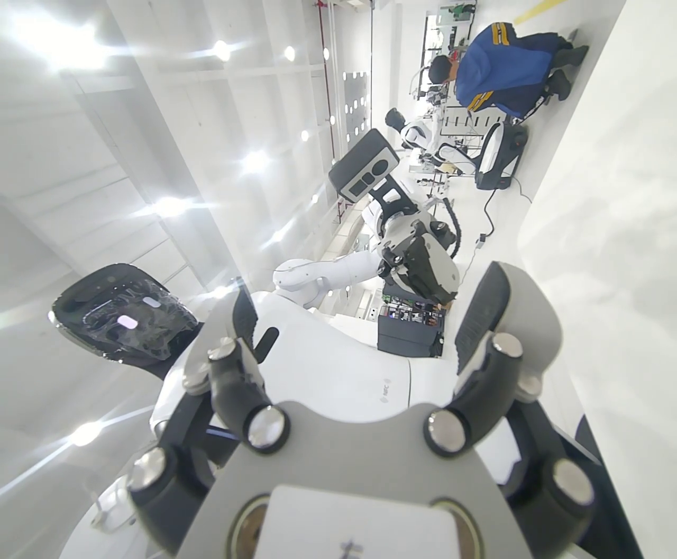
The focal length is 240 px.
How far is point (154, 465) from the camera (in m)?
0.06
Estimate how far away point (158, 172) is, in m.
3.49
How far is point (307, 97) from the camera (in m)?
5.77
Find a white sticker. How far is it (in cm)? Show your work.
Location: (307, 523)
Edges: (264, 522), (454, 522)
Size in the image = 454 - 264 = 190 px
True size: about 3.7 cm
Depth = focal length * true size / size in the image = 240 * 3.7 / 190 = 4.7 cm
